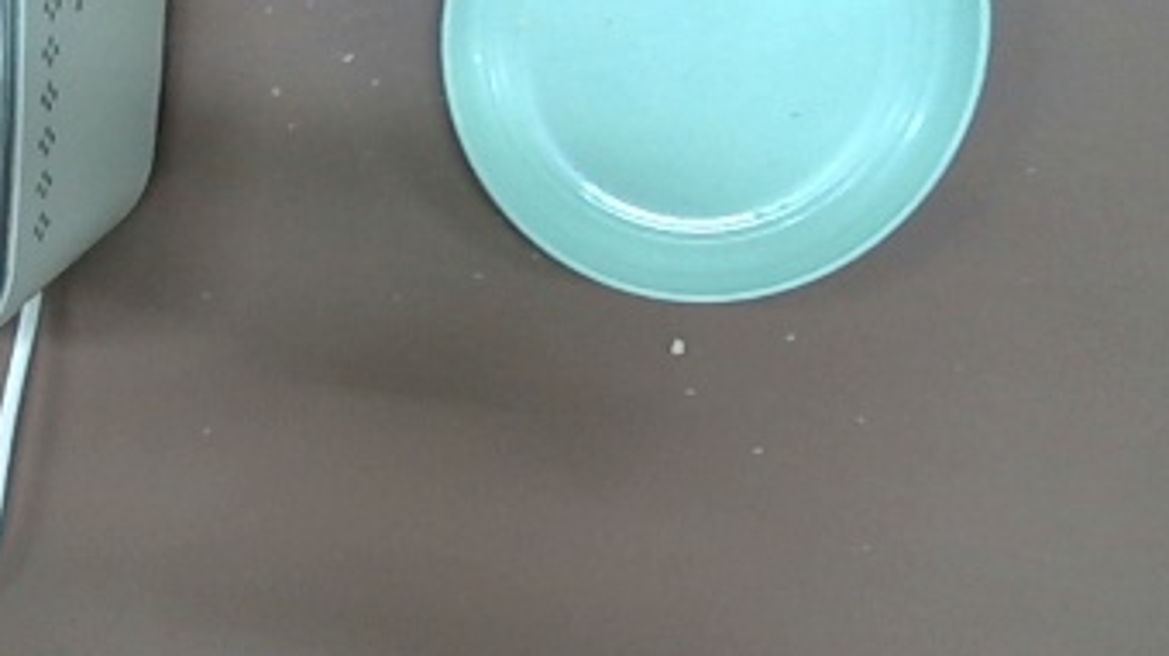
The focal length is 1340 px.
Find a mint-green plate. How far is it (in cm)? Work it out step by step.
Location: (720, 18)
Edge pixels: (445, 30), (988, 30)
Apparent size = 988 - 445 = 543 px
Real size ≈ 19.8 cm
Depth = focal length × real size / apparent size = 1340 × 19.8 / 543 = 48.9 cm
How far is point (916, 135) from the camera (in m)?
0.502
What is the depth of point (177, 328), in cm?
56.5
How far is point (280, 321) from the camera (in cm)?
56.1
